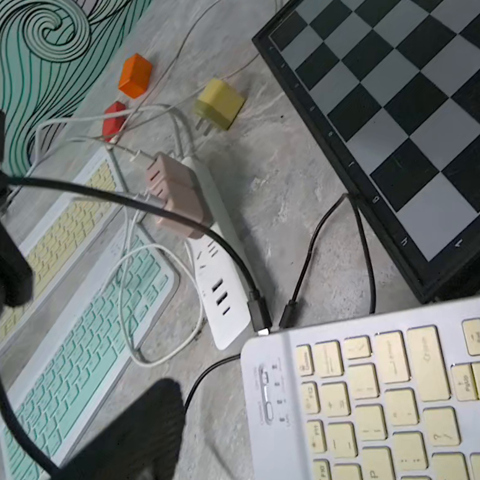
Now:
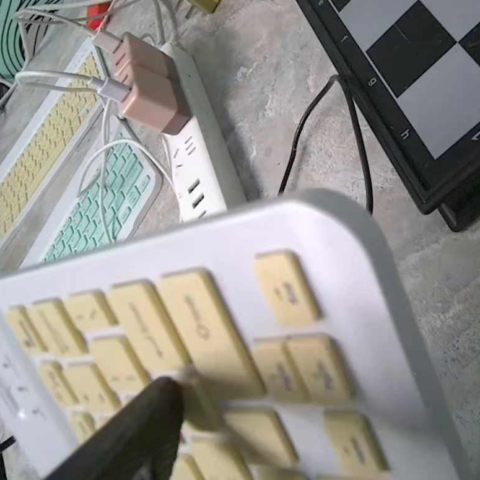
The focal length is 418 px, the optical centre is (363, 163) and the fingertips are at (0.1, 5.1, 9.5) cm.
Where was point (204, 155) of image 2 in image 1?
[227, 257]
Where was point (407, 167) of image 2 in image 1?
[407, 267]
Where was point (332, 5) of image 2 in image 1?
[340, 136]
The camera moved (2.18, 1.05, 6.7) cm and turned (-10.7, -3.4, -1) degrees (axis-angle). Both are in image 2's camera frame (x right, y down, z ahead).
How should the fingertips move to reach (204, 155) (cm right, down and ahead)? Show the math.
Same point in image 1: (227, 257)
Lens distortion: small
Without the rotation = (227, 257) rotated by (10.7, 3.4, 1) degrees = (256, 174)
Parallax in x = 256 - 204 = 52 px
Pixels from centre = 256 - 363 = -107 px
Depth = (focal length * move right - pixels from centre * move ahead) / parallax = (418 * 2.18 - (-107) * 6.7) / 52 = (911.24 - (-716.9)) / 52 = 1628.14 / 52 = 31.3 cm
Right of the camera = (x - centre x) * depth / focal length = (204 - 363) * 31.3 / 418 = -11.9 cm
Down from the camera = (y - centre y) * depth / focal length = (155 - 163) * 31.3 / 418 = -0.6 cm
From the fingertips = (right, down, depth) - fingertips = (-11.9, -0.6, 31.3) - (0.1, 5.1, 9.5) = (-12.0, -5.7, 21.8) cm
Would the fingertips close on that exact spot? no
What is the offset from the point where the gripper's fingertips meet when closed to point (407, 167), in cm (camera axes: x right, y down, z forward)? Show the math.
Same point in image 1: (407, 267)
Lens distortion: small
Without the rotation = (407, 267) rotated by (10.7, 3.4, 1) degrees = (430, 188)
Parallax in x = 430 - 407 = 23 px
Pixels from centre = 430 - 363 = 67 px
Depth = (focal length * move right - pixels from centre * move ahead) / parallax = (418 * 2.18 - 67 * 6.7) / 23 = (911.24 - 448.9) / 23 = 462.34 / 23 = 20.1 cm
Right of the camera = (x - centre x) * depth / focal length = (407 - 363) * 20.1 / 418 = 2.1 cm
Down from the camera = (y - centre y) * depth / focal length = (167 - 163) * 20.1 / 418 = 0.2 cm
From the fingertips = (right, down, depth) - fingertips = (2.1, 0.2, 20.1) - (0.1, 5.1, 9.5) = (2.0, -4.9, 10.6) cm
Would the fingertips close on that exact spot? no
